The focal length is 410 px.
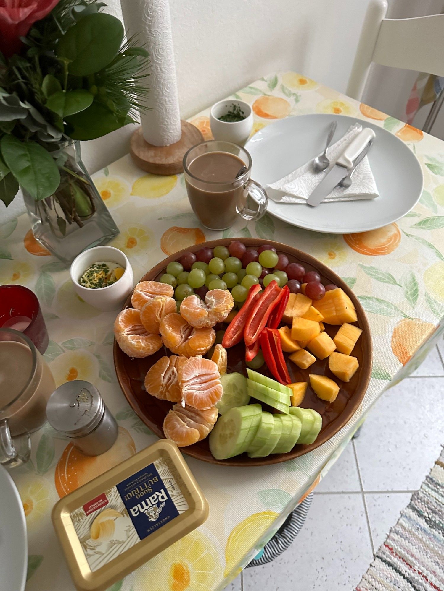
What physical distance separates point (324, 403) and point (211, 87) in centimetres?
96

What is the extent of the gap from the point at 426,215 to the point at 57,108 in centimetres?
77

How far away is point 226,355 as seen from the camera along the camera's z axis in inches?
26.9

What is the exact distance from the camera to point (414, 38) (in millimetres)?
1125

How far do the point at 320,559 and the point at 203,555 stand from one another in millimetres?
863

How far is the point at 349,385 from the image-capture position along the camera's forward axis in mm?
664

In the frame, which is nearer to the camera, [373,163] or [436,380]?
[373,163]

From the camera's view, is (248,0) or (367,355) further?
(248,0)

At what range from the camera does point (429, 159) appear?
102 cm

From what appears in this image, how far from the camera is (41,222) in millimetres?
773

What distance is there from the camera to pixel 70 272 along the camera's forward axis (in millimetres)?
722

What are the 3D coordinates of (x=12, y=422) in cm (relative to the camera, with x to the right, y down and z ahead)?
(-30, 18, 58)

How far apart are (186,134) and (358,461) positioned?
115 cm

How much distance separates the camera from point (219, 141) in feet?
2.87

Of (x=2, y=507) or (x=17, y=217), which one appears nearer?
(x=2, y=507)

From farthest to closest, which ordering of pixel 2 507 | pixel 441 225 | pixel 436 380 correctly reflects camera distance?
pixel 436 380, pixel 441 225, pixel 2 507

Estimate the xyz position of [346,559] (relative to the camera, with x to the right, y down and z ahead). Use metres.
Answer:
(0.37, 0.78, 1.21)

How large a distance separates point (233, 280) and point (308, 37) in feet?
3.42

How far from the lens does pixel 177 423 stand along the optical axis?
596mm

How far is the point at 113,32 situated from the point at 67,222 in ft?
1.13

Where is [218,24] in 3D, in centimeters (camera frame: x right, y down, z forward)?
(-1, -70, 106)

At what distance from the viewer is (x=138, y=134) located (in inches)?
41.7

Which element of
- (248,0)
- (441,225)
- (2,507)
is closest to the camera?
(2,507)
